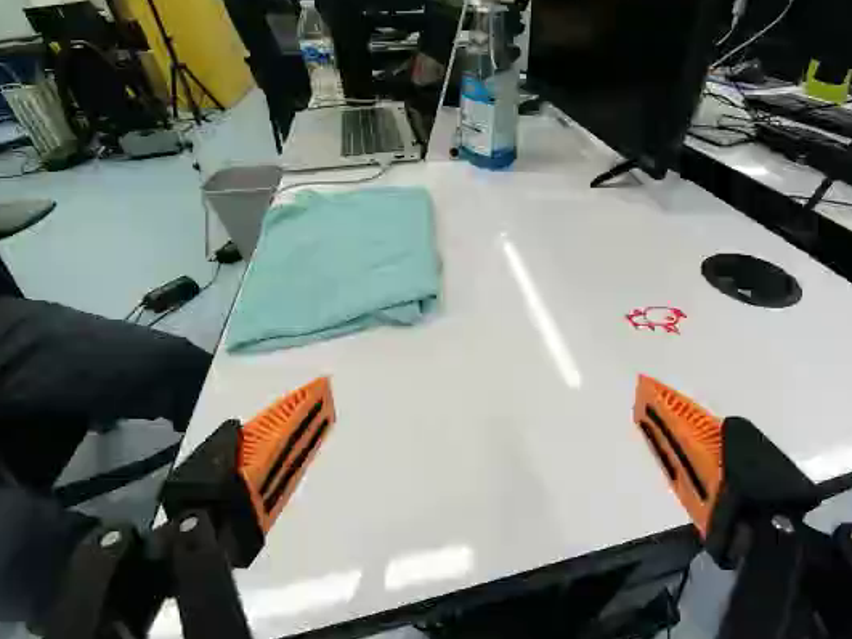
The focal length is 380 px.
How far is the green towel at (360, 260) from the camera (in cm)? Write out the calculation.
True size ≈ 19.4 cm
Endpoints: (244, 277), (438, 249)
Size in the image = √((438 − 244)² + (277 − 249)²) = 196 px
Depth = focal length × true size / size in the image = 380 × 19.4 / 196 = 37.6 cm
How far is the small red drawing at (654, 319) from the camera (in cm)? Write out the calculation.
True size ≈ 4.8 cm
Endpoints: (628, 319), (682, 319)
Size in the image = 682 − 628 = 54 px
Depth = focal length × true size / size in the image = 380 × 4.8 / 54 = 33.8 cm
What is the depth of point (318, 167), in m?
0.592
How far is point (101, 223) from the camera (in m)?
2.067
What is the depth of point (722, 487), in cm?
11.4
